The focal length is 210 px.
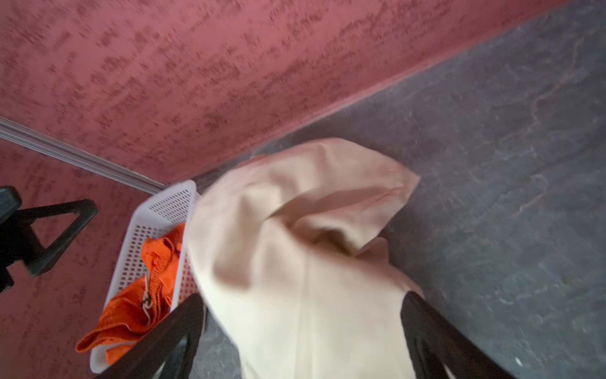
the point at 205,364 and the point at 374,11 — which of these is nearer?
the point at 374,11

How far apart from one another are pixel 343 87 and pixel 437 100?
18.8 centimetres

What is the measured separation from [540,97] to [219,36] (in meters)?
0.512

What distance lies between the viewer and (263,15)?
1.152ft

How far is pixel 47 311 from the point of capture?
52.2 centimetres

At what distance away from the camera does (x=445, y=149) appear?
34.8cm

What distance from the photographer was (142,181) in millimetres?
765

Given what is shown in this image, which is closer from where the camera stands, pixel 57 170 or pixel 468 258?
pixel 468 258

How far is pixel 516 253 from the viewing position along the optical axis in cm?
26.4

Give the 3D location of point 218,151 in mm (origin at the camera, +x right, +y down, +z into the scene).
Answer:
(-250, -97, 662)

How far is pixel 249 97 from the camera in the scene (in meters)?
0.492

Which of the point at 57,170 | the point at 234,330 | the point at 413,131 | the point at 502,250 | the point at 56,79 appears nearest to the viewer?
the point at 234,330

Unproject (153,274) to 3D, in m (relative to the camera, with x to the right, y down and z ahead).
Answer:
(-0.329, 0.191, 0.480)

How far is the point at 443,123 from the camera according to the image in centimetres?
36.5

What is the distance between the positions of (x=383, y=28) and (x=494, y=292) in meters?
0.410

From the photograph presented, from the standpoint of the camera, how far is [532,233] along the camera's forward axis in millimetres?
263

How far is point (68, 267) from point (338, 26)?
2.809 feet
